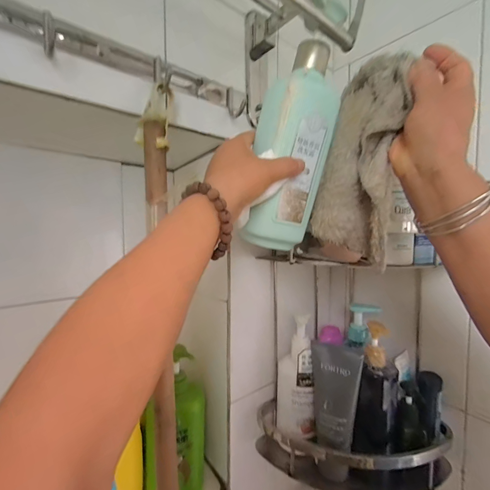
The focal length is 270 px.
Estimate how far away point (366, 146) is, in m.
0.270
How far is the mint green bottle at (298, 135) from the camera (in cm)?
31.1
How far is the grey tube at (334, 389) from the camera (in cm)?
39.7
